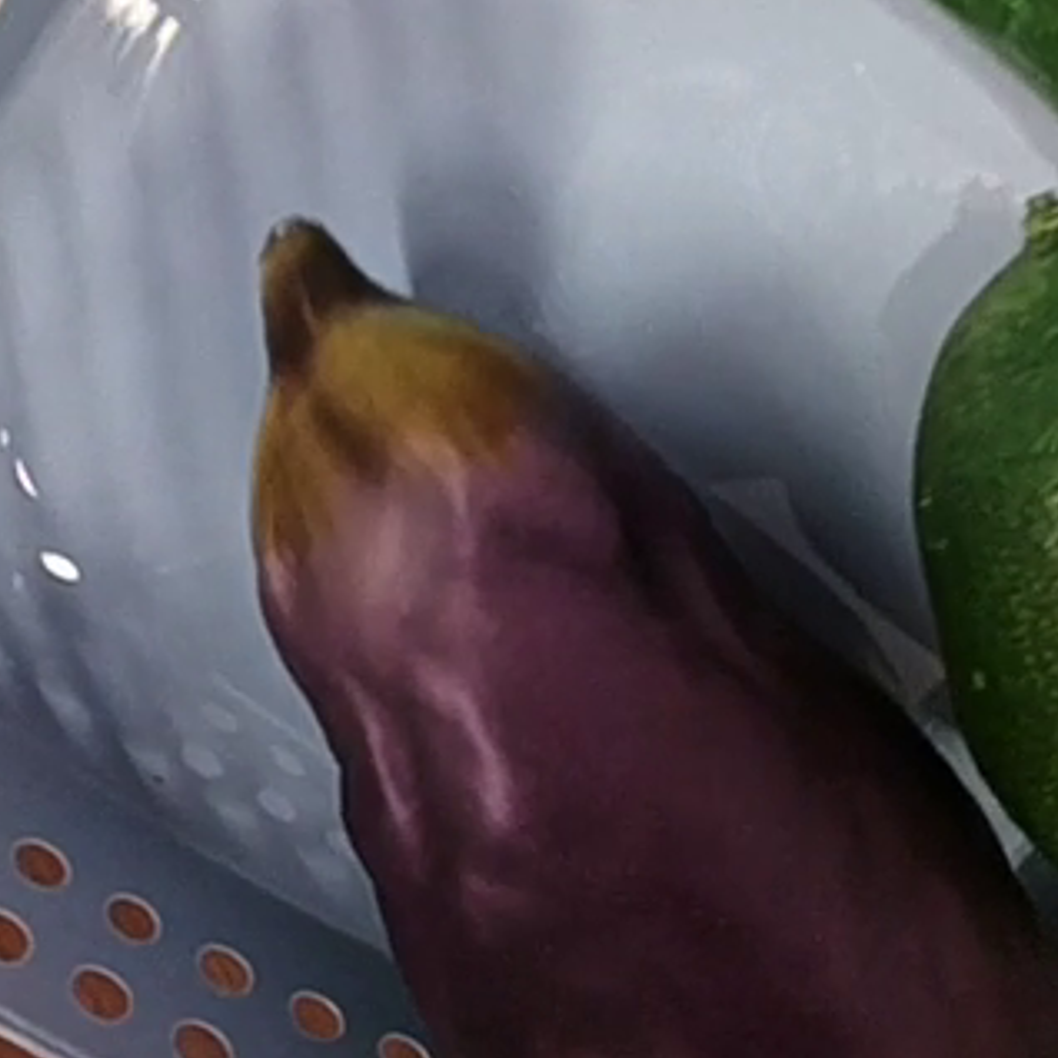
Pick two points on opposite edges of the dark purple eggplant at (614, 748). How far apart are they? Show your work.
Physical size ≈ 5.1 cm
Endpoints: (384, 913), (790, 623)
Size in pixels = √((790 − 384)² + (913 − 623)²) = 499 px
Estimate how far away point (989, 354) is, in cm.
11.9
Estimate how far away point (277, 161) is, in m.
0.13
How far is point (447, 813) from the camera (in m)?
0.10
